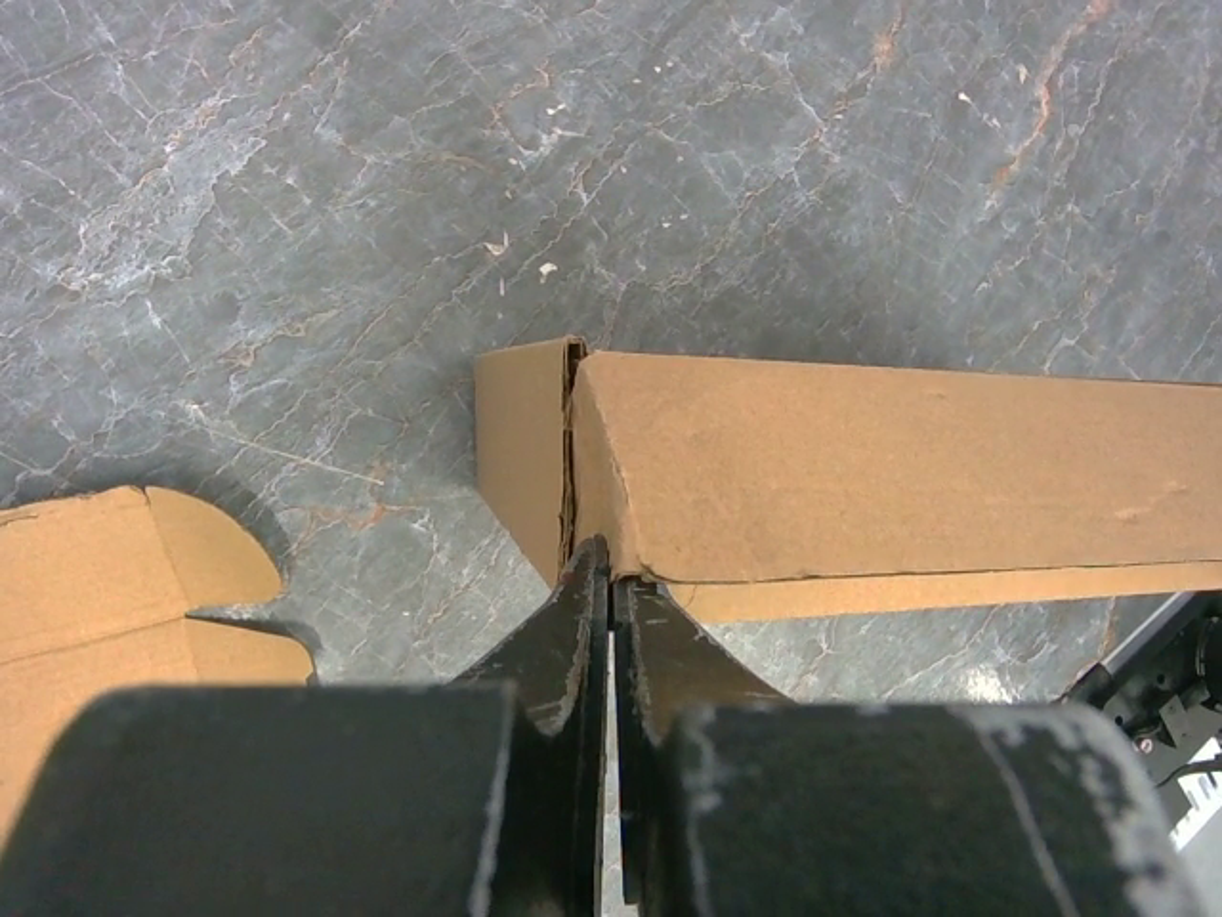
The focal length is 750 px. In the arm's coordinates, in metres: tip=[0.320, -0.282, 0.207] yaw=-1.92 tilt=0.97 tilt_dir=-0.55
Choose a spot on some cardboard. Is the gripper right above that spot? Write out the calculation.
Cardboard: at (104, 574)
Going straight down, the gripper lands at: (494, 534)
Offset right in the picture: about -0.150 m
Offset up in the picture: about -0.013 m
Picture right, in the arm's axes = (cos(yaw), sin(yaw)) = (cos(-1.92), sin(-1.92)) = (-0.342, -0.940)
Picture up, in the arm's axes = (-sin(yaw), cos(yaw)) = (0.940, -0.342)
Move = offset right * picture right + offset up * picture up = -0.150 * (-0.342, -0.940) + (-0.013) * (0.940, -0.342) = (0.039, 0.145) m
Goal = tip + move = (0.320, -0.282) + (0.039, 0.145) = (0.359, -0.137) m
Length of the move = sqrt(0.039^2 + 0.145^2) = 0.150 m
Lined up (within 0.02 m)? 0.150 >= 0.02, so no
